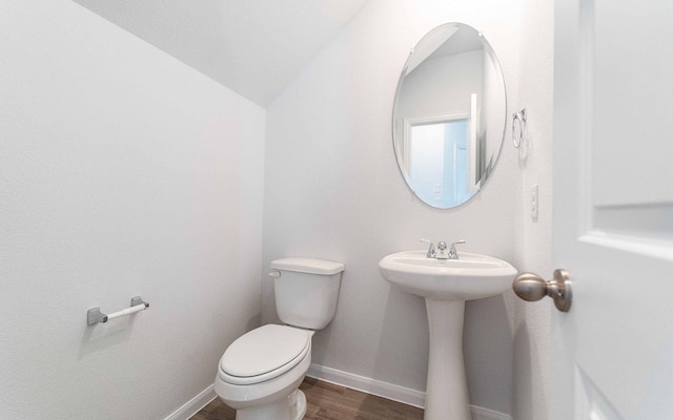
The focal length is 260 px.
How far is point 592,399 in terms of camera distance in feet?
1.11

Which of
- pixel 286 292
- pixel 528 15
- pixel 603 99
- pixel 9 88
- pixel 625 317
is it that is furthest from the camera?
pixel 286 292

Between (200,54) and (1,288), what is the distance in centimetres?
119

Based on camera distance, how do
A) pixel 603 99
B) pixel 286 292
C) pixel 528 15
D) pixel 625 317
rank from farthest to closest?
1. pixel 286 292
2. pixel 528 15
3. pixel 603 99
4. pixel 625 317

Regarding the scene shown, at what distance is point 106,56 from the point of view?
101 centimetres

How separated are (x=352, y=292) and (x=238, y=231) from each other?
81 cm

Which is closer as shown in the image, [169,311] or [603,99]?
[603,99]

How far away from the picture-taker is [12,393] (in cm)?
79

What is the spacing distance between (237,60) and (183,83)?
1.08 ft

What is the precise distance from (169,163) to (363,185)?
39.7 inches

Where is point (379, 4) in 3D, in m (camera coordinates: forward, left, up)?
(1.53, -0.25, 1.20)

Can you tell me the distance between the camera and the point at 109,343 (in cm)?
104

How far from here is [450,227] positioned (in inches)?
54.1

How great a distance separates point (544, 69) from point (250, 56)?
1.39m

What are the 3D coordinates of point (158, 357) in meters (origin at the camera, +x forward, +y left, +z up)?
(1.20, 0.81, -0.68)

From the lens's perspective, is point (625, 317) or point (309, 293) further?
point (309, 293)

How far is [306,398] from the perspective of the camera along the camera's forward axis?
1455 mm

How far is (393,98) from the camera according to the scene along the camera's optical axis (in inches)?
59.6

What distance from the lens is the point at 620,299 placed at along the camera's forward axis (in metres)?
0.29

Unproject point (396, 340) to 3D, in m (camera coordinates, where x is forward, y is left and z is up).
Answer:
(1.48, -0.34, -0.74)

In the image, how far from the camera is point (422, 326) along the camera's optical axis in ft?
4.67

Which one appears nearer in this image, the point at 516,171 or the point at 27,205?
the point at 27,205

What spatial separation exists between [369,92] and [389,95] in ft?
0.40
